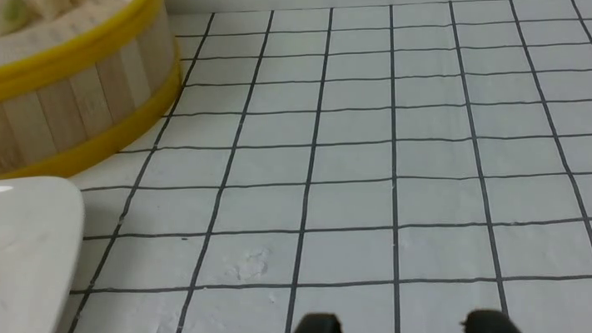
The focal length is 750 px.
> Estimate how far from the lens point 556,41 is. Use metres. Answer in a sentence.
The distance from the camera to point 556,41 comes out to 0.50 metres.
> Compute the depth of point 26,219 in camera coordinates. Use metres. Answer in a sentence.
From where the picture was taken, point 26,219 is about 0.37 metres away.
> What distance is point 109,210 from the camera at in metres? Tell me briefly.
The camera is separated from point 109,210 by 0.39 metres.
> What is the true 3D distance from point 556,41 to point 109,210 in metres? Tell me briefly.
Going straight from point 556,41 to point 109,210 covers 0.31 metres.
> So how far is point 52,103 from point 249,308 in metres? Answer in a sentence.
The direct distance between point 52,103 and point 249,308 works out to 0.16 metres.
> Tell me the distance between point 148,288 and point 167,66. Use metres. Tell me briefly.
Between point 148,288 and point 167,66, the distance is 0.18 metres.
> For this photo, is point 52,103 or point 167,66 closer to the camera? Answer in a sentence.
Between point 52,103 and point 167,66, the one that comes first in depth is point 52,103.
> Tell me the distance from the viewpoint to point 148,288. Use metres. Answer in a sentence.
Relative to the camera, point 148,288 sits at a depth of 0.34 metres.
